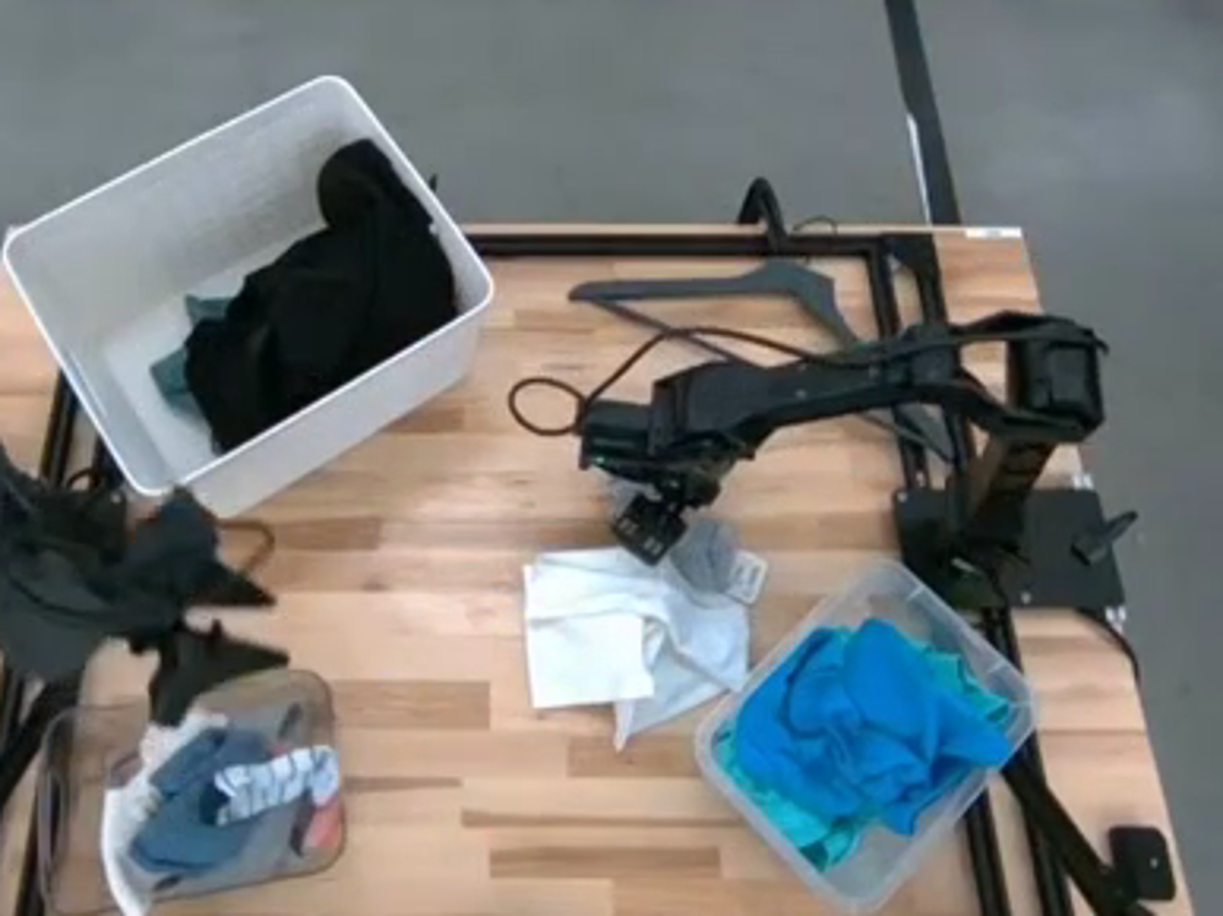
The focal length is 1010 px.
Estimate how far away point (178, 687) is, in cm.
62.5
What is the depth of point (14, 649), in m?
0.566
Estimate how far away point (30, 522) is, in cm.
61.7
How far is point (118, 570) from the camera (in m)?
0.672
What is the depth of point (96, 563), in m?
0.665
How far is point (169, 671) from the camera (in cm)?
63.2
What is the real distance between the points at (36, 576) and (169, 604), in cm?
11.2
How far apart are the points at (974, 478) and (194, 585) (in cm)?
66.7
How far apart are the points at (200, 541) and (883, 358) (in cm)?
48.9
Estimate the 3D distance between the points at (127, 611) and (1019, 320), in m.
0.647
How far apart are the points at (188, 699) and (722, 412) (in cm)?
44.2
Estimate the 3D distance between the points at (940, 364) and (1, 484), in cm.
61.8
